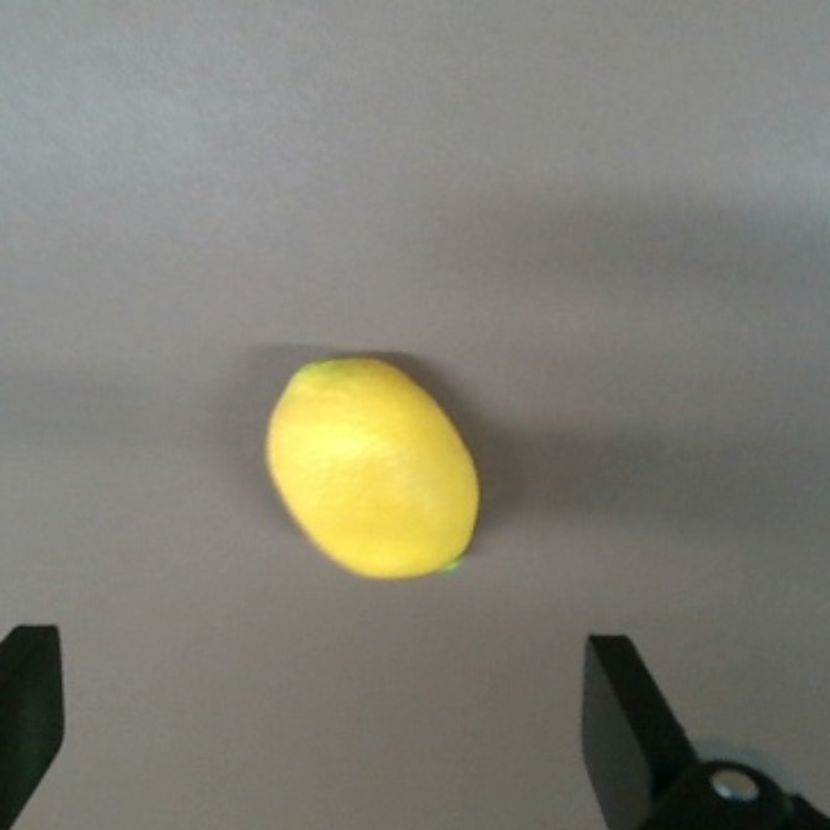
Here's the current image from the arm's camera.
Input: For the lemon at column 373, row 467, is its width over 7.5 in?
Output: no
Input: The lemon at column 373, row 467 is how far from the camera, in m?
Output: 0.294 m
